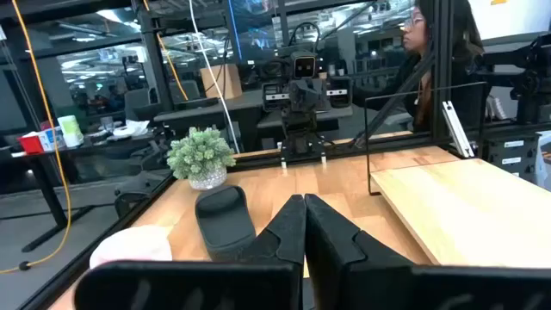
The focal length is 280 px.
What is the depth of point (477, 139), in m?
0.692
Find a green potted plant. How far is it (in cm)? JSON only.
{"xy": [200, 154], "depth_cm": 61.5}
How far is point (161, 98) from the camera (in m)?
1.158
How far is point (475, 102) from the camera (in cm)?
68.9
